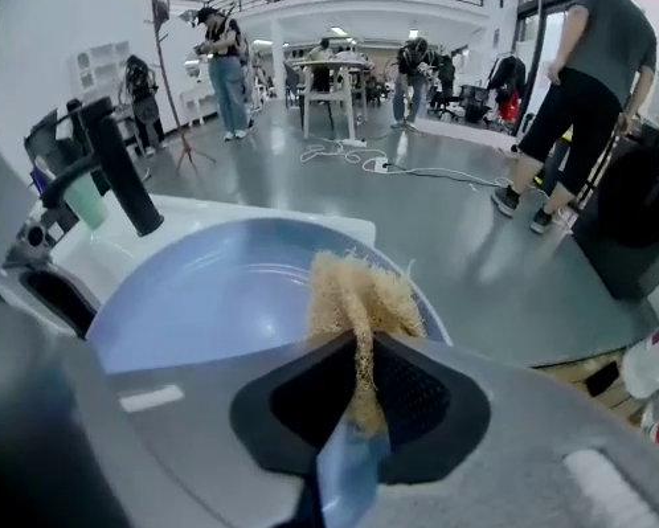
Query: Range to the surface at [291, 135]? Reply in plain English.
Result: The range from the camera to the surface at [291, 135] is 76.3 in.
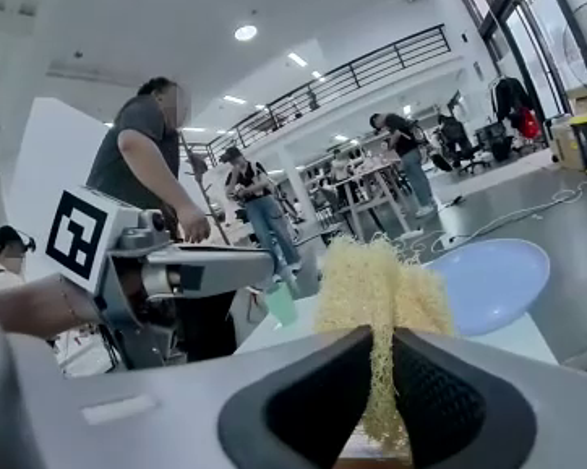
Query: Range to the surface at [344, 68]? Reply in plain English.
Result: The range from the camera to the surface at [344, 68] is 217.6 in.
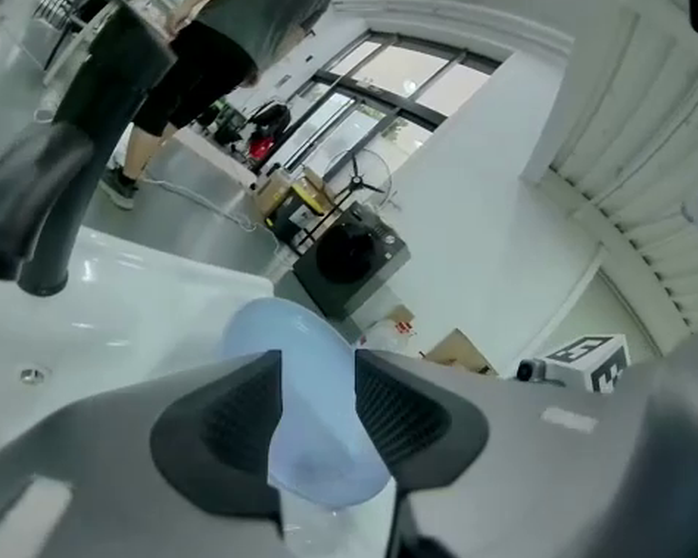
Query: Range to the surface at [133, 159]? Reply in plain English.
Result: The range from the camera to the surface at [133, 159] is 23.5 in.
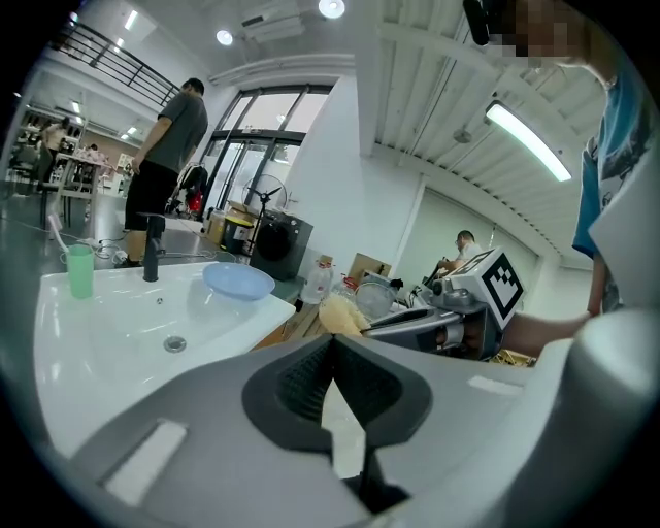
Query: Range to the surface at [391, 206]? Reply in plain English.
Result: The range from the camera to the surface at [391, 206] is 94.4 in.
